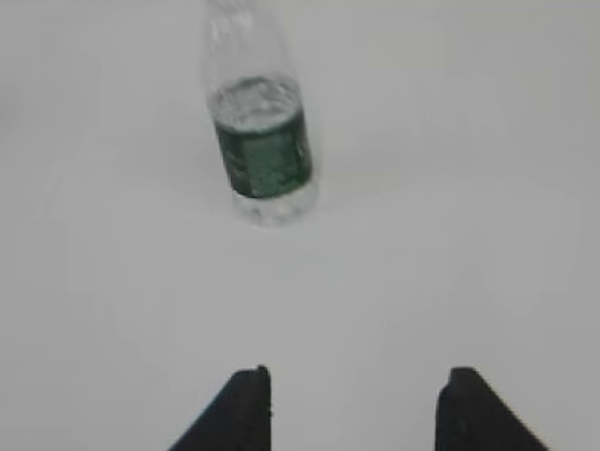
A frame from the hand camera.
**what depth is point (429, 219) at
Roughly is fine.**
Approximately 19 in.

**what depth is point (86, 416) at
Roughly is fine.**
Approximately 16 in.

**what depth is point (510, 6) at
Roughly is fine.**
Approximately 26 in.

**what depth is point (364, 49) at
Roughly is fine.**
Approximately 25 in.

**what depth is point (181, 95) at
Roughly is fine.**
Approximately 24 in.

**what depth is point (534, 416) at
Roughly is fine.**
Approximately 15 in.

